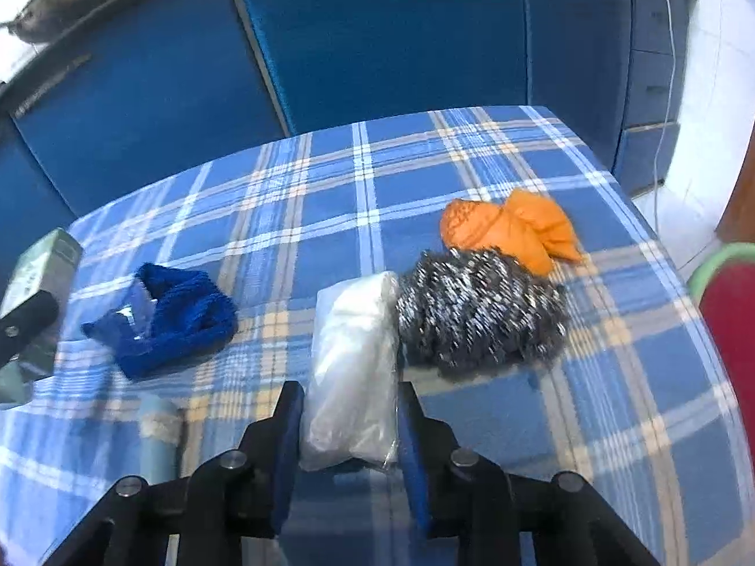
| the white bag at column 353, row 364 real width (centimetres) | 2.9 |
| nearer of the white bag at column 353, row 364 and the tablecloth at column 468, row 162 | white bag |
| distance the tablecloth at column 468, row 162 to the white bag at column 353, row 364 (centimetres) | 17.4 |
| the white bag at column 353, row 364 longest dimension (centimetres) | 6.2 |
